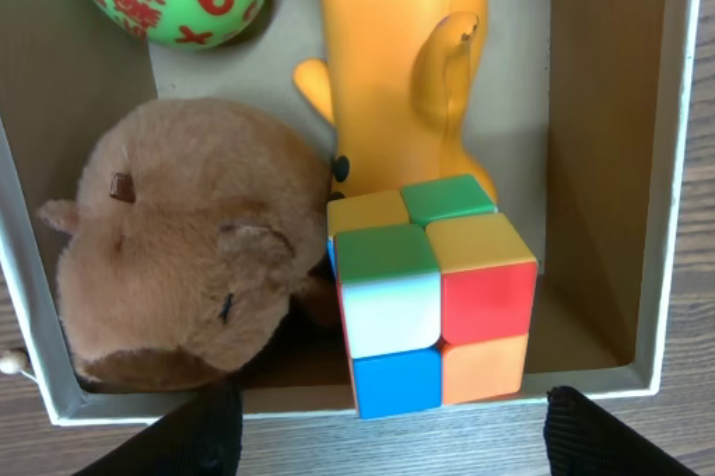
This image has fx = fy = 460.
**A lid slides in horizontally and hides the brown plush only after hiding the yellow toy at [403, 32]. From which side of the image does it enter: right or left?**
Right

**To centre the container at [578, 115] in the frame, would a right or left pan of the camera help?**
Right

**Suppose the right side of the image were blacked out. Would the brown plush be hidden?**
No

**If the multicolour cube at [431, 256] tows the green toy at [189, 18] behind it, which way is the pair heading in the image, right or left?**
Right

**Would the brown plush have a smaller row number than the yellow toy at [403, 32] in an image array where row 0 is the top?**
No

